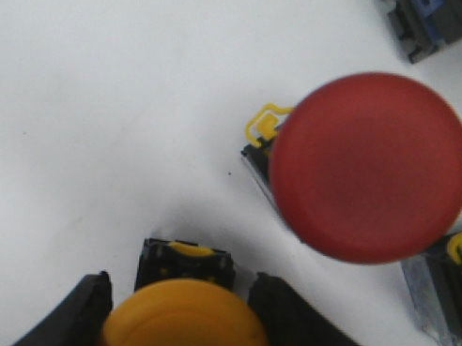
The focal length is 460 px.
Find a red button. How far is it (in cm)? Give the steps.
Location: (371, 161)
Edges: (370, 73), (370, 262)
Apparent size = 262 − 73 = 189 px
Physical size ≈ 3.7 cm
Distance from the camera = focal length × physical size ÷ apparent size = 460 × 3.7 ÷ 189 = 9.0 cm
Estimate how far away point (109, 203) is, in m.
0.170
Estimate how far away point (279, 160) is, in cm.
9.3
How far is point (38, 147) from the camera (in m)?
0.171
